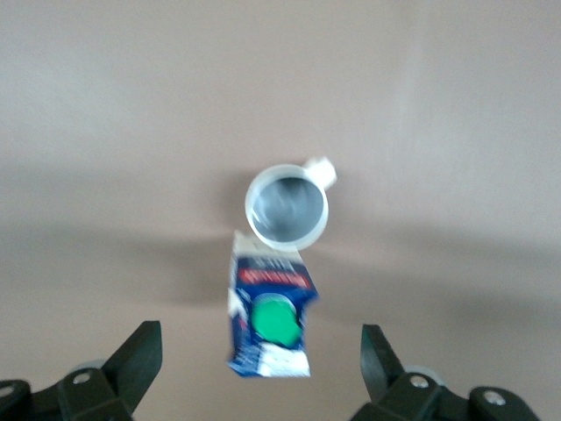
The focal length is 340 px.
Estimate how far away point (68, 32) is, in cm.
38.1
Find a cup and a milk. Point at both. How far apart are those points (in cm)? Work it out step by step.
Cup: at (287, 206), depth ≈ 43.4 cm
Milk: at (270, 320), depth ≈ 25.9 cm
Difference across the image ≈ 9.2 cm
Depth difference = 43.4 - 25.9 = 17.5 cm
Distance = sqrt(difference across the image^2 + depth difference^2) = sqrt(9.2^2 + 17.5^2) = 19.8 cm
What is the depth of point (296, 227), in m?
0.408
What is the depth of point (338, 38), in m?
0.409
